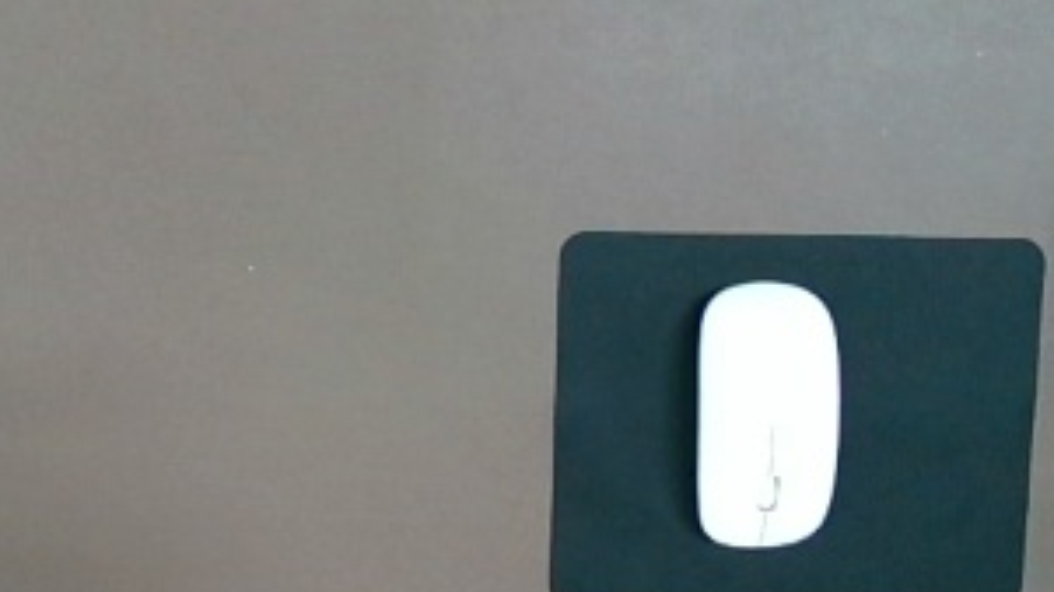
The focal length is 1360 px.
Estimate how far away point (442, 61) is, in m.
0.557
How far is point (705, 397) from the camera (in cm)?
56.8
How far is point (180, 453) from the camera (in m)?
0.574
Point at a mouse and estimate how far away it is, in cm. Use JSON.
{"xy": [765, 331], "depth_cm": 56.5}
